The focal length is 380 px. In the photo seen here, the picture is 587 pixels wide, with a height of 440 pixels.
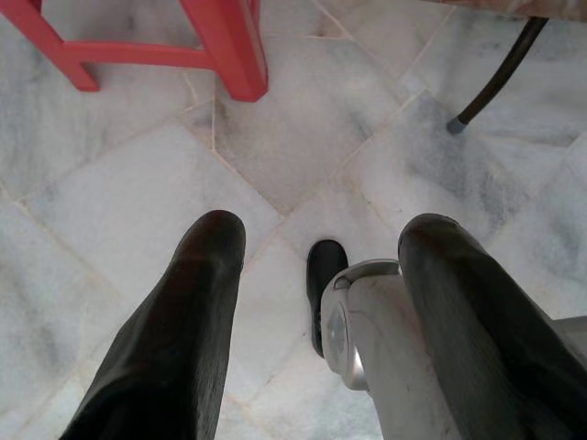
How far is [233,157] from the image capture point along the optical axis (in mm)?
644

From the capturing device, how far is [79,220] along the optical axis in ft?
2.102

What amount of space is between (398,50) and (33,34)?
553 millimetres

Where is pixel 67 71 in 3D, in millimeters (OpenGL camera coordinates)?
(-353, 231, -577)

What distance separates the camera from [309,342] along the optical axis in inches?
24.90

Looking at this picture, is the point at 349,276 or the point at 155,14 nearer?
the point at 349,276

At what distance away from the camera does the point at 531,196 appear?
25.50 inches

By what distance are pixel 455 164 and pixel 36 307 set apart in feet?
2.514

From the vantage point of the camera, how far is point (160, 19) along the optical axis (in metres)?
0.650

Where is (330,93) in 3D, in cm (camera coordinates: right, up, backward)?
(6.4, 22.0, -65.0)

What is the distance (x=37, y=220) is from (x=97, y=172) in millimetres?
133

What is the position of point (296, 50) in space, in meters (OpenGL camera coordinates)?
(0.005, 0.297, -0.652)

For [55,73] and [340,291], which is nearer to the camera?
[340,291]

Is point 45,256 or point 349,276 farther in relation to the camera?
point 45,256

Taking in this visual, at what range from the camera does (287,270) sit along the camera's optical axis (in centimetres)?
63.8

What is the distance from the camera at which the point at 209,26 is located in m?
0.431

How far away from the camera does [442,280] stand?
0.079 metres

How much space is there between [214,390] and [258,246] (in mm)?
564

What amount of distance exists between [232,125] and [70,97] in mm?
289

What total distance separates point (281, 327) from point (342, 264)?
151 millimetres

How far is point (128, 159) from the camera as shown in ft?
2.112
